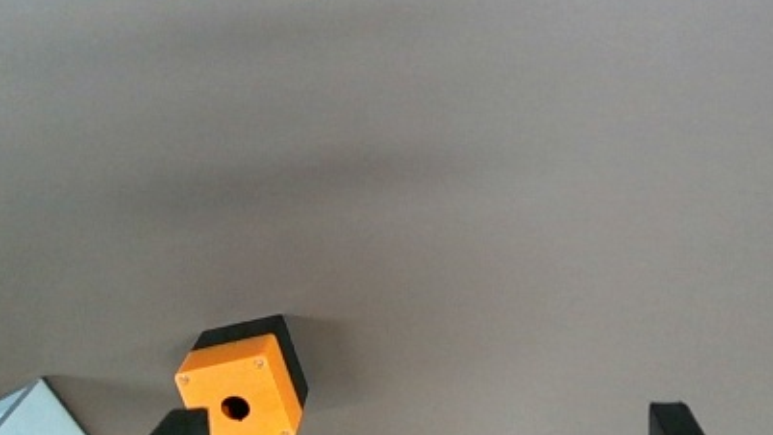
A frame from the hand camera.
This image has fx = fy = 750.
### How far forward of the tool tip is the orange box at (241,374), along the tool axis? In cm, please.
37.7cm forward.

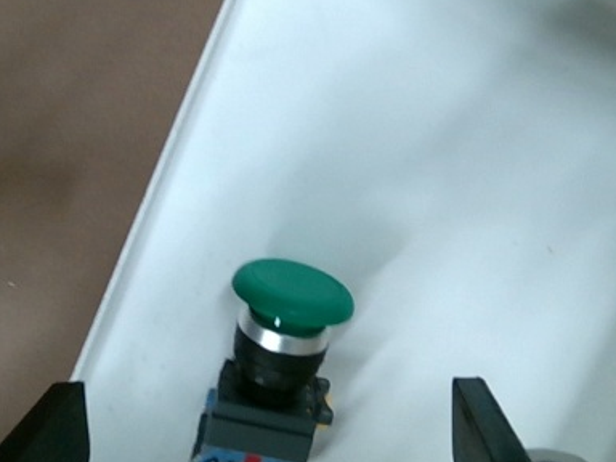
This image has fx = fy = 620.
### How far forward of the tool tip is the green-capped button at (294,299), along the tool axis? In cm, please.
3.7cm forward.

